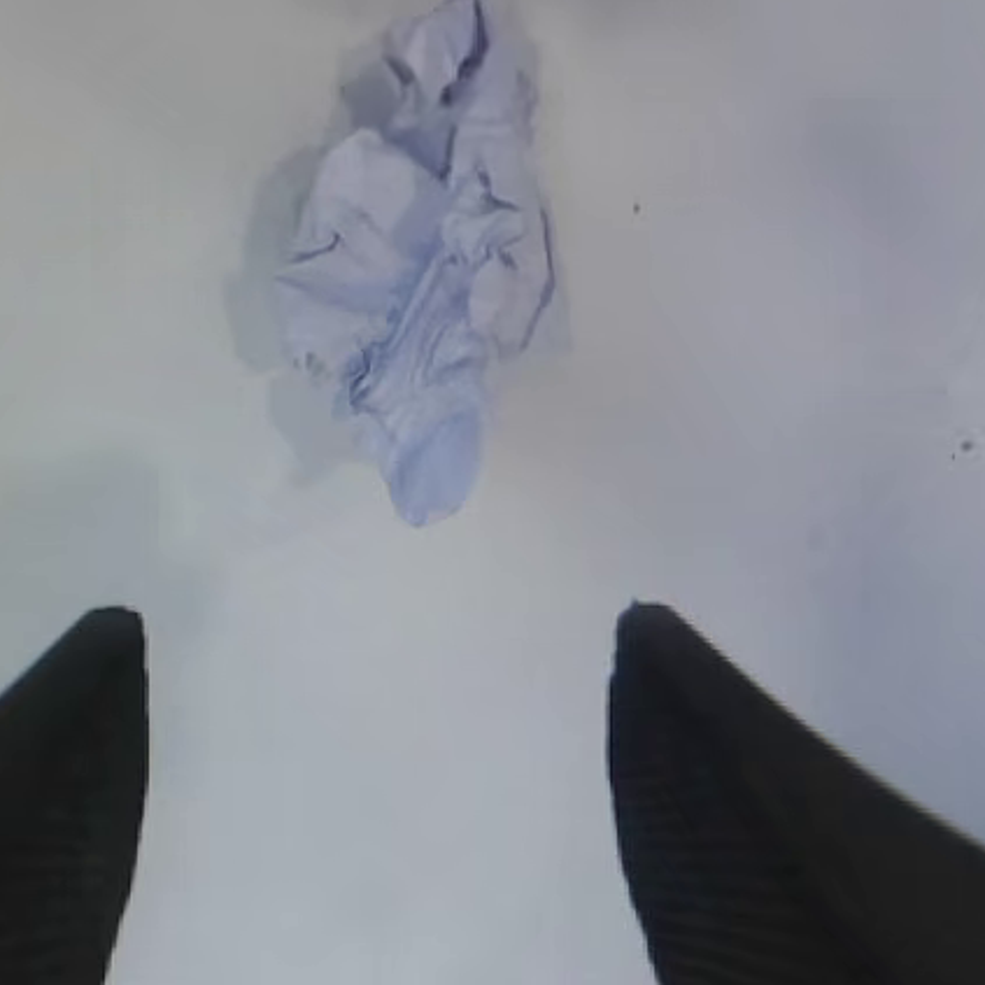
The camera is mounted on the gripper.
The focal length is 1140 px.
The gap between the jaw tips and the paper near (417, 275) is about 15 cm.
